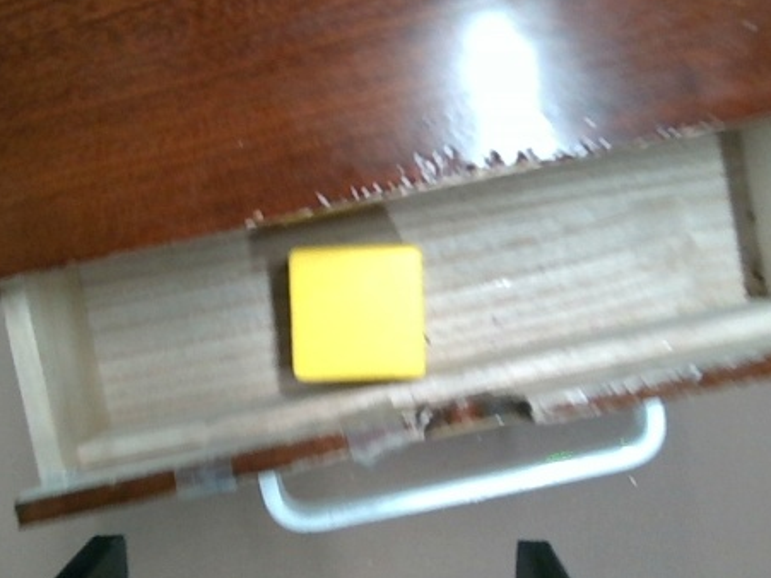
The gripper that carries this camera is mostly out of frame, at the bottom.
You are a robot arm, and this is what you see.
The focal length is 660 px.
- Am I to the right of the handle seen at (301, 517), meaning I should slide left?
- yes
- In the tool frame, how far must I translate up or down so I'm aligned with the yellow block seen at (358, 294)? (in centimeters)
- up: 5.7 centimeters
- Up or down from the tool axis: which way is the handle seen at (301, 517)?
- down
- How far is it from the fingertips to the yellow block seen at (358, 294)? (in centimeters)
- 10.9 centimeters
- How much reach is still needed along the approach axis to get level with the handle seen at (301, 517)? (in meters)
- 0.099 meters
